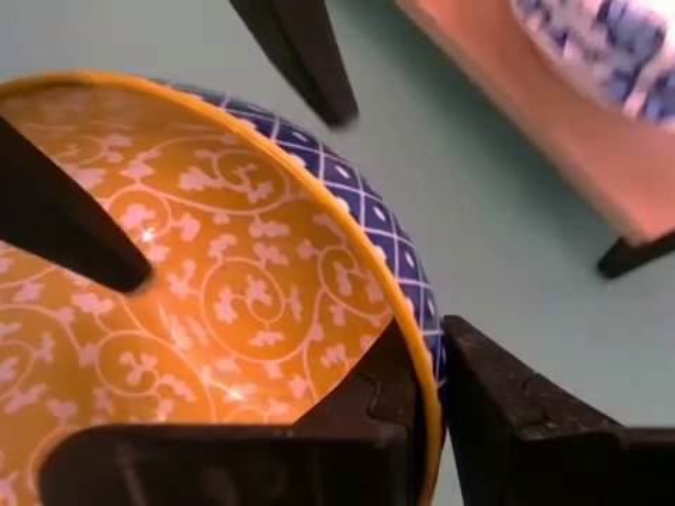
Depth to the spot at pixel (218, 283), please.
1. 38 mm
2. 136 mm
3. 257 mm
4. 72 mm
2

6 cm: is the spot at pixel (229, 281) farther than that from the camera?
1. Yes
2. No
1

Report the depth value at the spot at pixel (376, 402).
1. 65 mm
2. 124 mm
1

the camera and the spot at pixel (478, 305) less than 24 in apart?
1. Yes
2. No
1

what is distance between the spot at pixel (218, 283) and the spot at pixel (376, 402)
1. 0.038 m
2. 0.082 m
2

